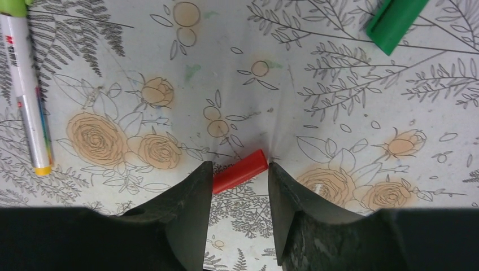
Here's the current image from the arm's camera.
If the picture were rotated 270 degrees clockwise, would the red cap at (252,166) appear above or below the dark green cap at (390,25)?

Below.

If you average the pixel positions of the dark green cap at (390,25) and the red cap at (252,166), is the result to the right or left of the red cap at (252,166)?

Right.

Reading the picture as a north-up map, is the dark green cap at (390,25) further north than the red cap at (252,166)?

Yes.

